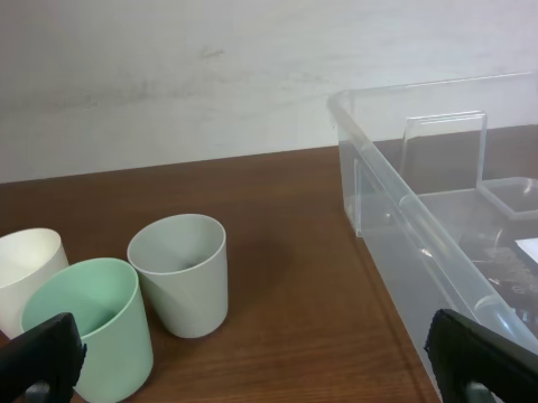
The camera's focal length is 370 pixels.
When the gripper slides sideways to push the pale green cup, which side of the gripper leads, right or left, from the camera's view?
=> left
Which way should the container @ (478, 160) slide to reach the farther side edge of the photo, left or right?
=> left
